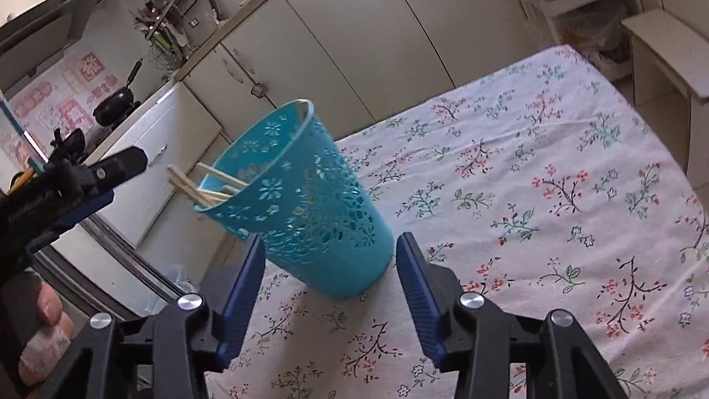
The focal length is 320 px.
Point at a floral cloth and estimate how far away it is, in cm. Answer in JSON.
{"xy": [528, 180], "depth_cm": 24.4}
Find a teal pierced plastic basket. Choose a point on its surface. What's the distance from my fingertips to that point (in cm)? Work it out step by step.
Where the fingertips would meet: pixel (333, 251), depth ~ 12.9 cm
Teal pierced plastic basket: pixel (315, 219), depth ~ 22.9 cm
Forward = object depth - fingertip depth = 22.9 - 12.9 = 10.0 cm
Right of the fingertips ~ -1.3 cm
Down from the fingertips ~ 0.4 cm
Distance = sqrt(forward**2 + right**2 + down**2) = sqrt(10.0**2 + (-1.3)**2 + 0.4**2) = 10.1 cm
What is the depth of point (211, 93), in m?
1.421
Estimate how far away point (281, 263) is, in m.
0.255
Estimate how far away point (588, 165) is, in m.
0.203
